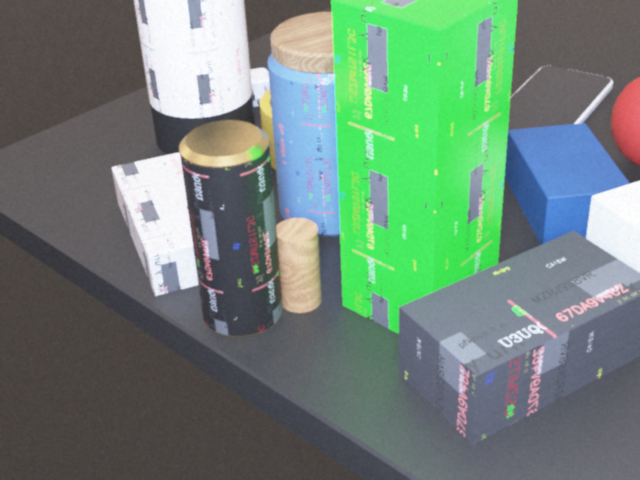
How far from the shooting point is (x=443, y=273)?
1.917ft

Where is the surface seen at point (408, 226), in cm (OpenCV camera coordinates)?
(5.2, -0.8, 57.1)

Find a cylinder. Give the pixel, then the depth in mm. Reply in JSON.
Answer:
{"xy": [299, 264], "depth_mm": 624}

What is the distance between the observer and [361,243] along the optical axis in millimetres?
607

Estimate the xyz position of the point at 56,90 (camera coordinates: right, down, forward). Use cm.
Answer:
(-85.6, -48.6, 315.8)

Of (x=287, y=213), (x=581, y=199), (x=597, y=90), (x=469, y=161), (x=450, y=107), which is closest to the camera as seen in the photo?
(x=450, y=107)

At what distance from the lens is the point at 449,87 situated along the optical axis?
0.515 m

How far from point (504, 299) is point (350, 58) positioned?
164 mm

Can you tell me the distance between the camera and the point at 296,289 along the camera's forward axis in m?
0.636

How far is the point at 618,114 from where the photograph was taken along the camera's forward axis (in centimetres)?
75.6

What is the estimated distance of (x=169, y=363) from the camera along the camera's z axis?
2028 mm

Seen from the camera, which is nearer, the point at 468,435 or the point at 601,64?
the point at 468,435

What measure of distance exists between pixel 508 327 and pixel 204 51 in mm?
360

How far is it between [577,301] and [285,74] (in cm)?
24.5

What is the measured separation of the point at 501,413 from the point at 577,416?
0.049 m

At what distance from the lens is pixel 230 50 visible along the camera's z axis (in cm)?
78.3

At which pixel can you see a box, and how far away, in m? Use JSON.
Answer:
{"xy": [558, 176], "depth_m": 0.694}

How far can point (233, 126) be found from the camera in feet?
1.909

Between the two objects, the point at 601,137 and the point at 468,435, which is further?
the point at 601,137
